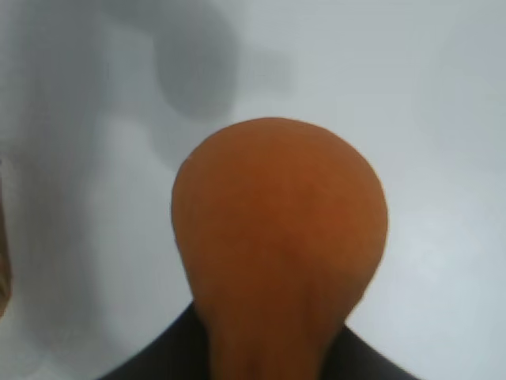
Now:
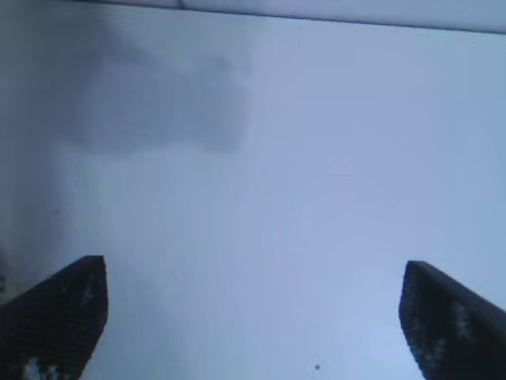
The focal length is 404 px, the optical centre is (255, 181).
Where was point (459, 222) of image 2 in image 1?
out of view
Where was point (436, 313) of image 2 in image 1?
on the gripper
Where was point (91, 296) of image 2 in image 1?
on the gripper
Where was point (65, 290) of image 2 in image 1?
on the gripper
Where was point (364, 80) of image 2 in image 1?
out of view
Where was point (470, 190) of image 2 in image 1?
out of view
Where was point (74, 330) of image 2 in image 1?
on the gripper
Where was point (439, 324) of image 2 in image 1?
on the gripper
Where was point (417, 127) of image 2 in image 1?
out of view
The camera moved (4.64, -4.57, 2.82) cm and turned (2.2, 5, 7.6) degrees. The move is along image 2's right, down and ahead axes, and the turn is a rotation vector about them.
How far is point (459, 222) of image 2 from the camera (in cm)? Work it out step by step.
Same point in image 1: out of view, so can't triangulate
Depth by eye ~ 28.1 cm
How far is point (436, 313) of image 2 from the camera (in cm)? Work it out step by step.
Same point in image 1: it moves with the camera, so can't triangulate
Depth by eye ~ 10.2 cm
